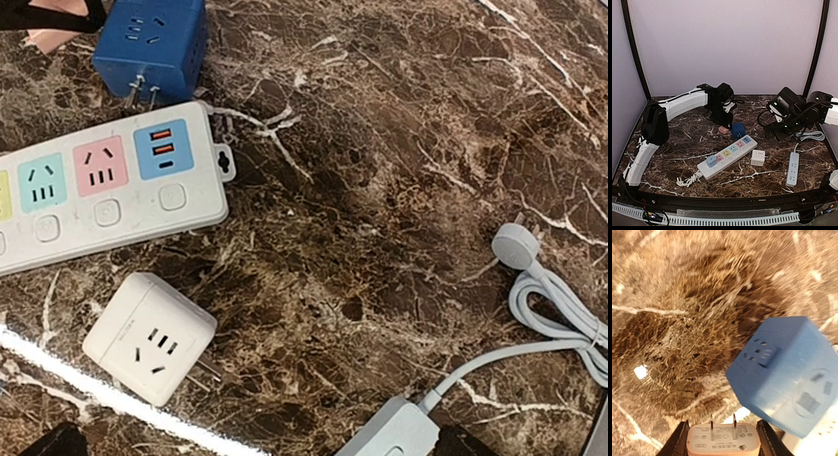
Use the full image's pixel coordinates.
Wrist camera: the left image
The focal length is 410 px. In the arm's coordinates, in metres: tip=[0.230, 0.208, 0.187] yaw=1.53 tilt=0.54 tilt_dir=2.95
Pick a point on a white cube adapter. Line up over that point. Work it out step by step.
White cube adapter: pixel (149, 338)
Going straight down, the gripper lands at: (239, 346)
Offset right in the picture ≈ -0.050 m
Offset up in the picture ≈ 0.012 m
Picture right, in the arm's axes = (cos(yaw), sin(yaw)) = (cos(1.53), sin(1.53)) = (0.041, 0.999)
Picture up, in the arm's axes = (-sin(yaw), cos(yaw)) = (-0.999, 0.041)
Move = offset right × picture right + offset up × picture up = -0.050 × (0.041, 0.999) + 0.012 × (-0.999, 0.041) = (-0.014, -0.049) m
New position = tip + move = (0.230, 0.208) + (-0.014, -0.049) = (0.216, 0.159) m
Length of the move = √((-0.014)² + (-0.049)²) = 0.051 m
Lined up before the move (within 0.02 m)? 0.051 ≥ 0.02, so no
